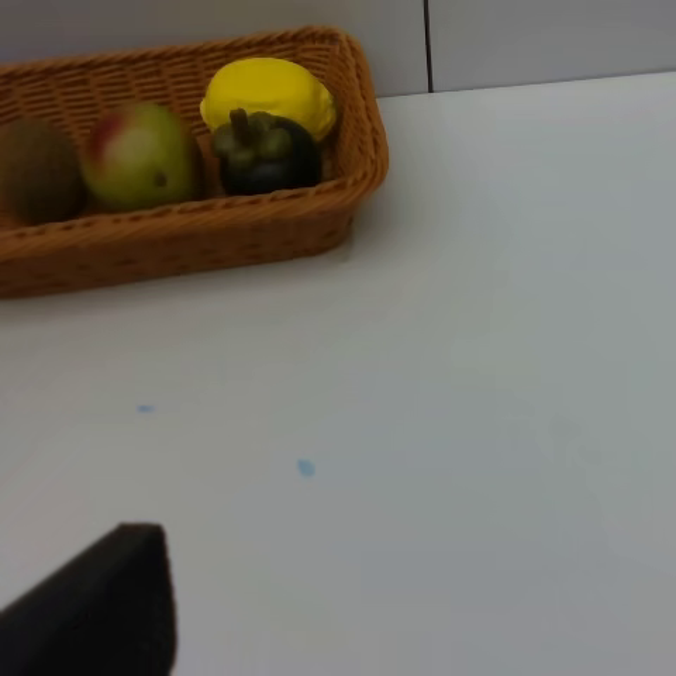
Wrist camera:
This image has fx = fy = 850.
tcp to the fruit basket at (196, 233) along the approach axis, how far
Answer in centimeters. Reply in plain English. Counting only the direction the gripper points, the fruit basket at (196, 233) is ahead of the jaw tips by 38.2 cm.
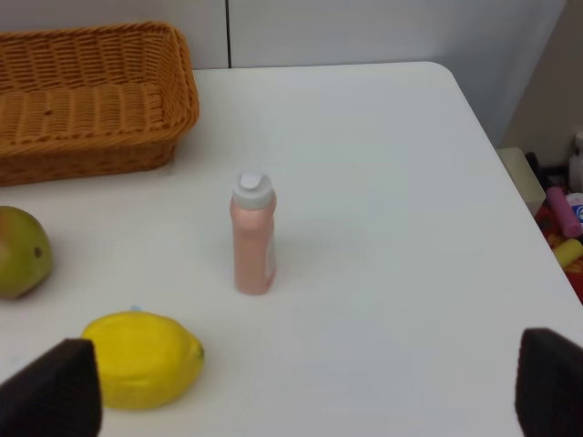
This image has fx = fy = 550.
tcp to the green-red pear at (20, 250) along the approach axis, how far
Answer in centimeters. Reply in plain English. Counting only the direction the gripper points, the green-red pear at (20, 250) is ahead of the jaw tips by 27.2 cm.
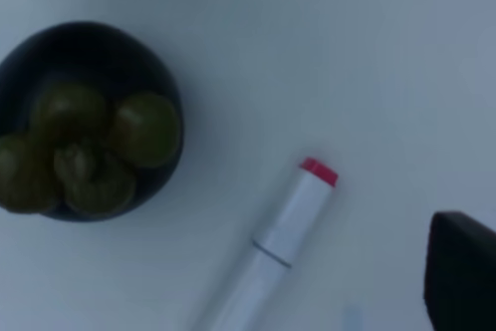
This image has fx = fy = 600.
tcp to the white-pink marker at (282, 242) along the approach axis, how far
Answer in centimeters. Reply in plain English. Counting only the direction the gripper points, the white-pink marker at (282, 242) is ahead of the jaw tips by 9.9 cm.
